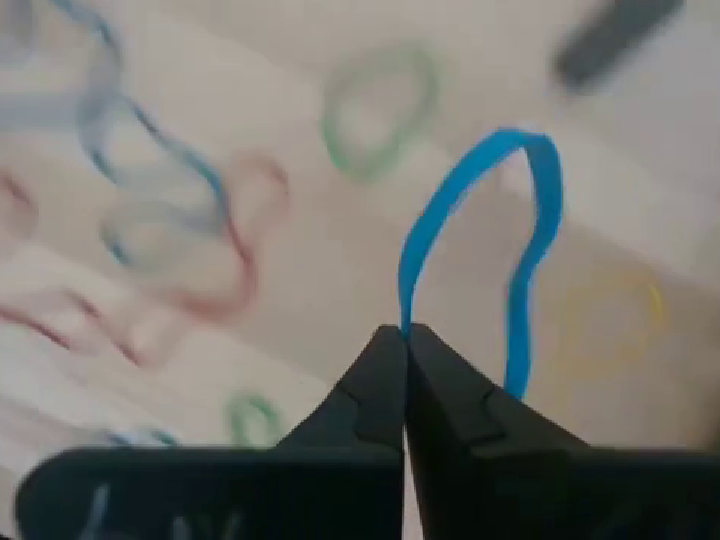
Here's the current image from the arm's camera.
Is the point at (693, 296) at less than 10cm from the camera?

Nope.

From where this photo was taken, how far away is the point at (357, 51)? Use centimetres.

It's about 24.1cm away.

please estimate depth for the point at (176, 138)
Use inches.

That's 9.8in.

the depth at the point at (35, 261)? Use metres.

Roughly 0.260m from the viewpoint.

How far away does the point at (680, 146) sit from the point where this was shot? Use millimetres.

Close to 252mm.

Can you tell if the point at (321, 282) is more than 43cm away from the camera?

Nope.

